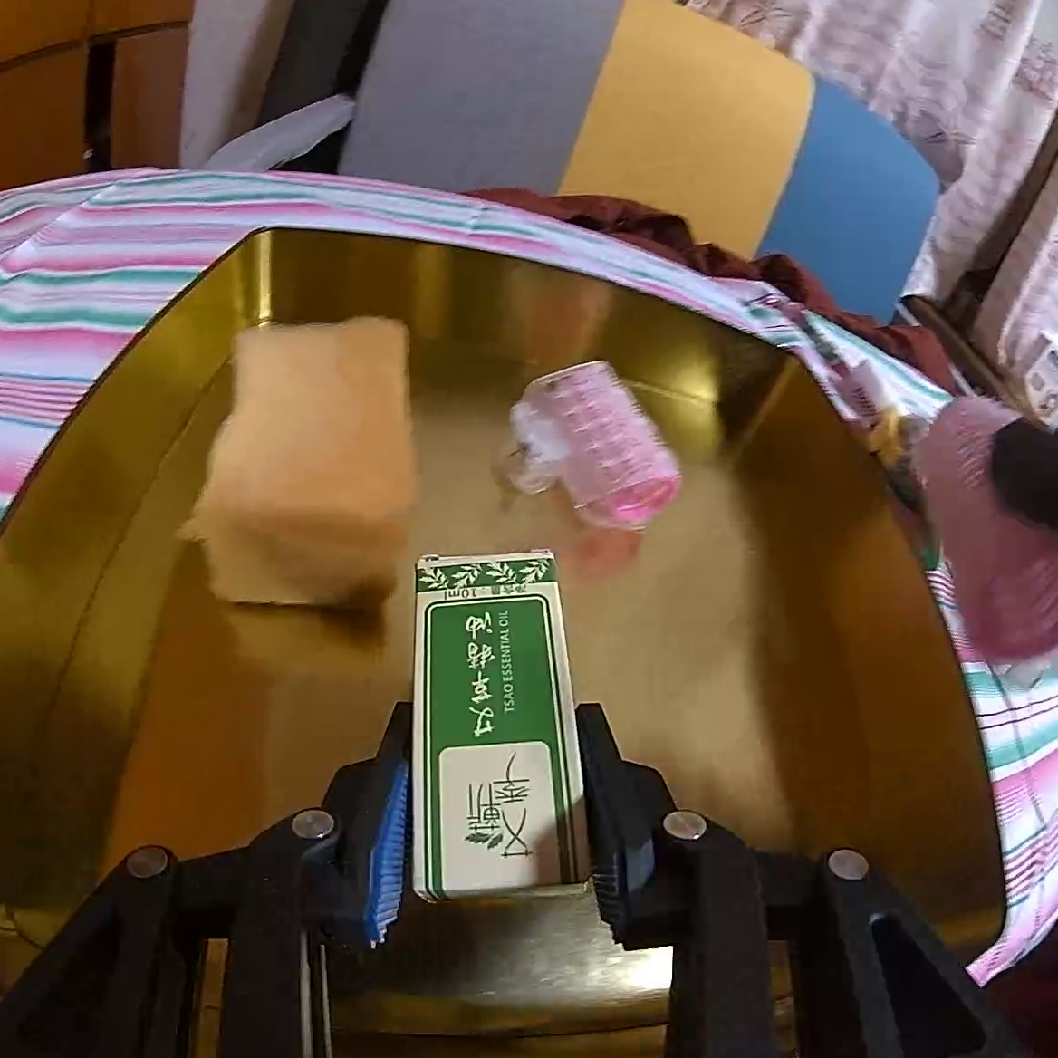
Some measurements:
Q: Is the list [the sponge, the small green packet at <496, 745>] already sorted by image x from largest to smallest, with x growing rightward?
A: No
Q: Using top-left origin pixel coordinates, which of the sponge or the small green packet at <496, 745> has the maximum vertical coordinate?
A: The small green packet
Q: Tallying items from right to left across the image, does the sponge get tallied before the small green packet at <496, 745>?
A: No
